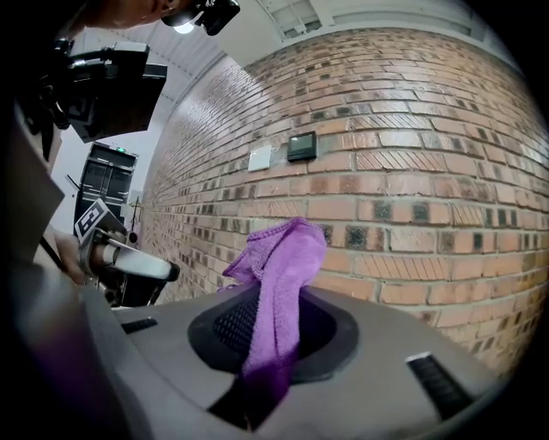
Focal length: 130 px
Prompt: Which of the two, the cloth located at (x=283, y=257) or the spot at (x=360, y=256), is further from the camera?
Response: spot at (x=360, y=256)

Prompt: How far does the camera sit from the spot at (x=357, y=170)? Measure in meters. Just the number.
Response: 0.273

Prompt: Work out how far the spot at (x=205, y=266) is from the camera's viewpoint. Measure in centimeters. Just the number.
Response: 55.1

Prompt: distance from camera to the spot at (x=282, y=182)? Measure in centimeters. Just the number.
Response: 38.0

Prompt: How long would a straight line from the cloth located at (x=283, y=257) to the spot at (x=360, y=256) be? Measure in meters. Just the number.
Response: 0.242

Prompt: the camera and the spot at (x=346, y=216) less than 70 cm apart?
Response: yes

